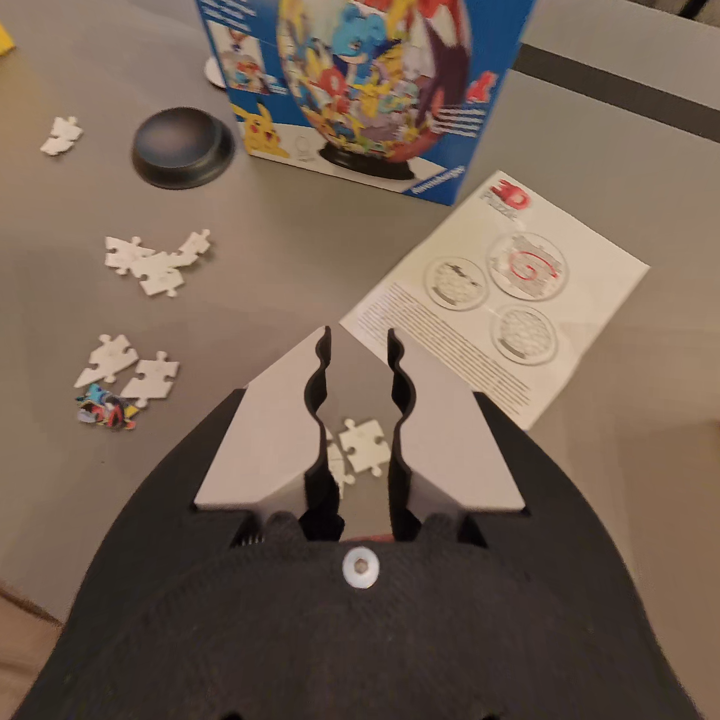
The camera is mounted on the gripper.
Say the depth of the blue puzzle box @ 362,86.
[1] 12.9 cm [2] 46.0 cm [3] 30.1 cm [4] 19.7 cm
4

Check whether the point at 398,357 lies at a greater depth than the point at 424,199.
[1] Yes [2] No
2

The white instruction sheet @ 506,296 — depth?
[1] 23.7 cm [2] 50.1 cm
1

distance from camera to the counter @ 350,249?
[1] 16.3 cm [2] 24.8 cm
2

